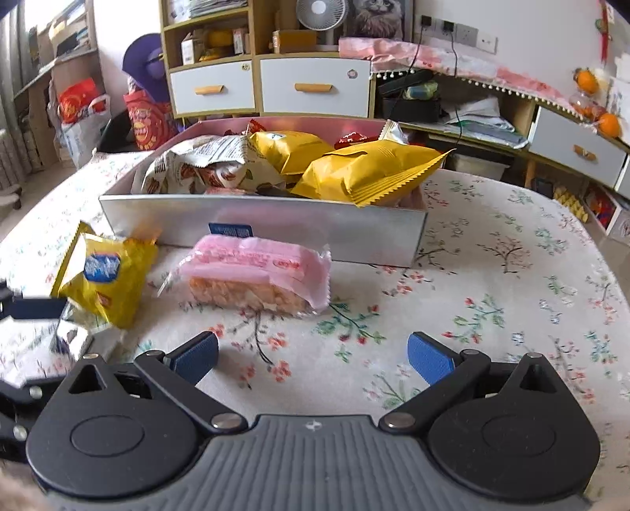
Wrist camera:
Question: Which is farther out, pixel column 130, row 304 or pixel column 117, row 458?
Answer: Pixel column 130, row 304 is farther.

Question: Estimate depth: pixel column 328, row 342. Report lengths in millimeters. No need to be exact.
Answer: Pixel column 328, row 342 sits about 153 mm away.

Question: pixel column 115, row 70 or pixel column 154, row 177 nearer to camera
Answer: pixel column 154, row 177

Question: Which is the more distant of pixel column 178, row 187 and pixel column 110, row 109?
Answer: Looks like pixel column 110, row 109.

